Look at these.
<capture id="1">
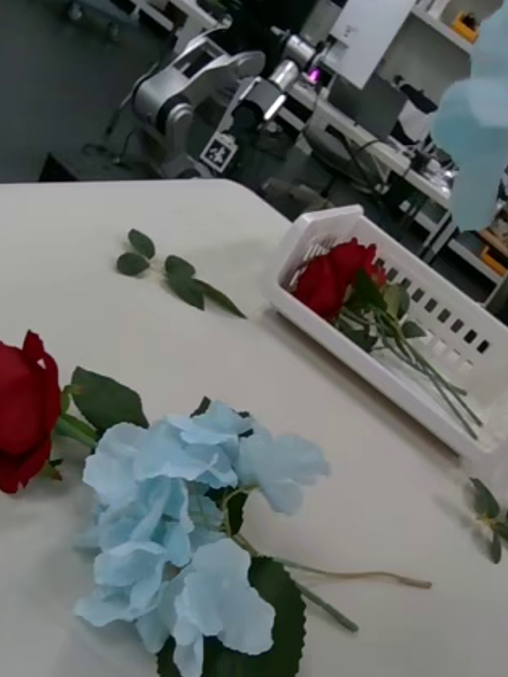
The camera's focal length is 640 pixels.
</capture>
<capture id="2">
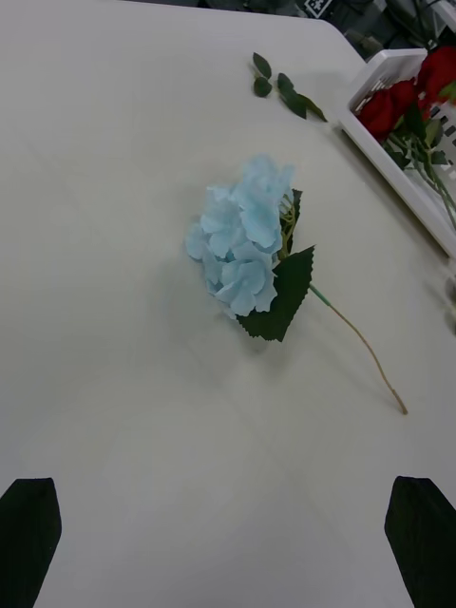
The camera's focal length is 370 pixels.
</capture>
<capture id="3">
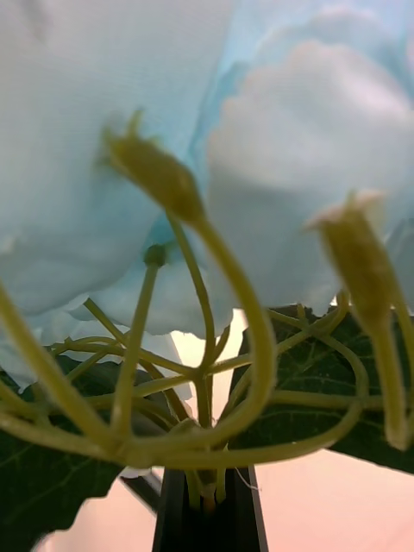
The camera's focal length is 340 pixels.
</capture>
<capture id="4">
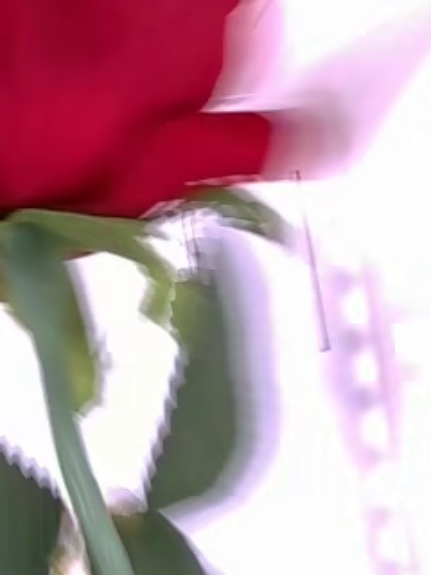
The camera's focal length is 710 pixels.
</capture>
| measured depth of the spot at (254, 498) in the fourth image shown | 28cm |
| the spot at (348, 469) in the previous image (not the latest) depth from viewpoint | 31cm |
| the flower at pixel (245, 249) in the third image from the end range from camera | 29cm |
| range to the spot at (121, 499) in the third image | 41cm |
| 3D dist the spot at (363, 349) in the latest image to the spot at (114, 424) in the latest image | 11cm |
